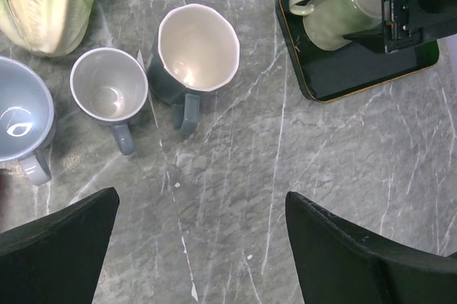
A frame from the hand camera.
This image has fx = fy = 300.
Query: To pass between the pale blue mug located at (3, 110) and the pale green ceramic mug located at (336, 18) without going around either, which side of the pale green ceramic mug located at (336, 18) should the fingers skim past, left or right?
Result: Left.
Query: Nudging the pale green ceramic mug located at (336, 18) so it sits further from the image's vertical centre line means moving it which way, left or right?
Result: Right.
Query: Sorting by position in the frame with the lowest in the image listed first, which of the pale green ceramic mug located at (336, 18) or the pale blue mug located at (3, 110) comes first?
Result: The pale blue mug.
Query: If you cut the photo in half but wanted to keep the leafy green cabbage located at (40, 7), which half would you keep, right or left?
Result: Left.
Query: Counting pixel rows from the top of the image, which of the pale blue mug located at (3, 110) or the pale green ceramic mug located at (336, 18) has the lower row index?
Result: The pale green ceramic mug.
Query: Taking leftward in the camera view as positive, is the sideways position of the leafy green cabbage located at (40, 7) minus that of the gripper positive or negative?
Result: Positive.
